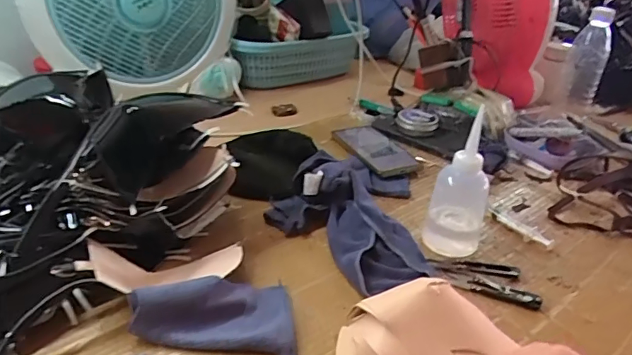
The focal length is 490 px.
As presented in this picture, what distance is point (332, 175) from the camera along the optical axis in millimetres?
597

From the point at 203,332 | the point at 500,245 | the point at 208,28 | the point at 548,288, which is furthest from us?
the point at 208,28

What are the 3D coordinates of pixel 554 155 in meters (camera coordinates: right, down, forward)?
(0.379, -0.034, 0.772)

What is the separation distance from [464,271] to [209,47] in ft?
2.050

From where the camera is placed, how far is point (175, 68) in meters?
0.875

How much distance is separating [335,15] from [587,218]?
634 millimetres

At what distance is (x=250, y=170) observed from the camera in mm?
640

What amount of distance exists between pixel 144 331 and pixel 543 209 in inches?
20.49

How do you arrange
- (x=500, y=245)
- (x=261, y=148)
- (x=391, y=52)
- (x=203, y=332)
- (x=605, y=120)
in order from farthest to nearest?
(x=391, y=52) > (x=605, y=120) > (x=261, y=148) > (x=500, y=245) > (x=203, y=332)

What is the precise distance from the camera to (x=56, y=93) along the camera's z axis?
1.736 ft

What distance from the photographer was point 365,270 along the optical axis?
51.5cm

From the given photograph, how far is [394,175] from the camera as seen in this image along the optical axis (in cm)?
70.5

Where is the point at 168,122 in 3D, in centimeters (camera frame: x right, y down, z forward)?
(-14.8, -5.5, 48.8)

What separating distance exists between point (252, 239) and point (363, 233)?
12.7 centimetres

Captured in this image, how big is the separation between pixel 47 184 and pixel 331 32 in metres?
0.675

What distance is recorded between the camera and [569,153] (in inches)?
30.25

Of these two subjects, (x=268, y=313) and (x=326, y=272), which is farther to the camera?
(x=326, y=272)

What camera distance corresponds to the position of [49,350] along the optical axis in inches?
16.32

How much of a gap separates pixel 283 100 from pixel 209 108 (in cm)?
44.1

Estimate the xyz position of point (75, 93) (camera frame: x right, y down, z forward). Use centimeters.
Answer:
(-26.4, -9.2, 53.5)

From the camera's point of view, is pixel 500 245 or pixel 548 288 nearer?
pixel 548 288

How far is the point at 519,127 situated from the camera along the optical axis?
32.45 inches
